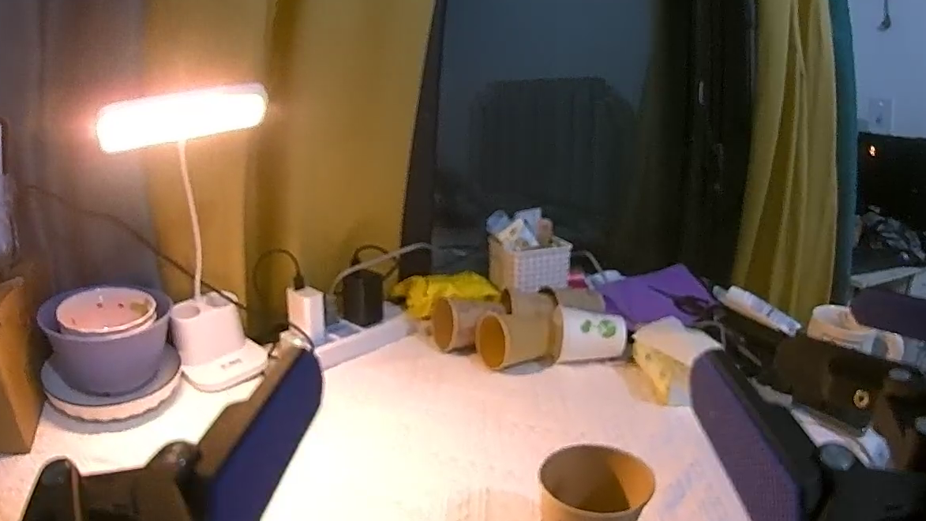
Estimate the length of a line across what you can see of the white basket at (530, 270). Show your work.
Actual size ≈ 11.8 cm
Edges: (490, 263), (569, 265)
Size in the image = √((569 − 490)² + (265 − 263)²) = 79 px
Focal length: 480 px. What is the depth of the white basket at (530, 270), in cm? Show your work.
Depth = focal length × actual size ÷ size in the image = 480 × 11.8 ÷ 79 = 71.7 cm
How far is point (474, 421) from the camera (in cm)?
45.5
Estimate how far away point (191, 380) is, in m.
0.431
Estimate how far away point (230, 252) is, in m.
0.503
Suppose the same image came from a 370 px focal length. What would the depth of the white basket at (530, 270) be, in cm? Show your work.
Depth = focal length × actual size ÷ size in the image = 370 × 11.8 ÷ 79 = 55.3 cm
